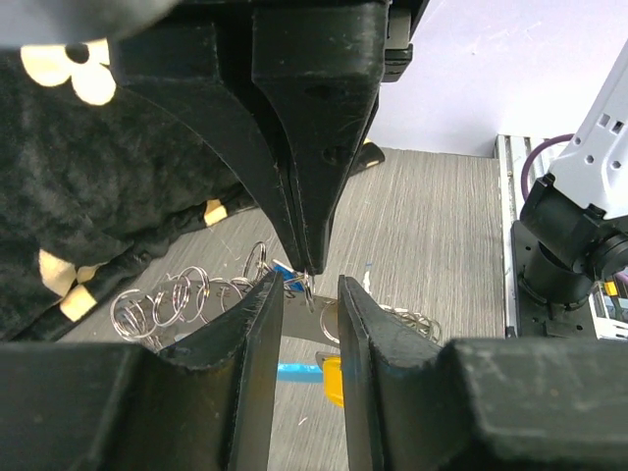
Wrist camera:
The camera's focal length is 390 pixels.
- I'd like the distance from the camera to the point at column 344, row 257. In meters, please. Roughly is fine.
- 0.48 m.
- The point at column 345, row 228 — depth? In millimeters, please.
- 519 mm.
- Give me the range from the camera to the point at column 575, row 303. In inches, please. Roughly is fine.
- 15 in.
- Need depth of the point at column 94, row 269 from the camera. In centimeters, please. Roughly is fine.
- 45 cm.
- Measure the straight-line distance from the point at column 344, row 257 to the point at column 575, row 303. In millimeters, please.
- 252 mm.
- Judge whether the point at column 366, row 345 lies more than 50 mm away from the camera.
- Yes.
